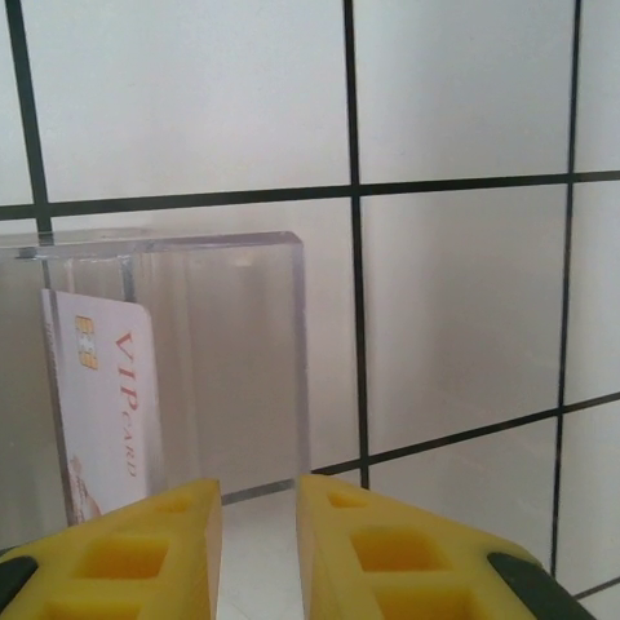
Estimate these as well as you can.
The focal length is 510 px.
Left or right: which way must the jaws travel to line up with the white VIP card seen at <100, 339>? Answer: left
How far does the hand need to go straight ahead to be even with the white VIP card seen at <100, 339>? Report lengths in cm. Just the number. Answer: 1.8
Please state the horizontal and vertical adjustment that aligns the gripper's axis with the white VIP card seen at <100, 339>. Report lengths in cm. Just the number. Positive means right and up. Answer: (-3.0, 2.5)
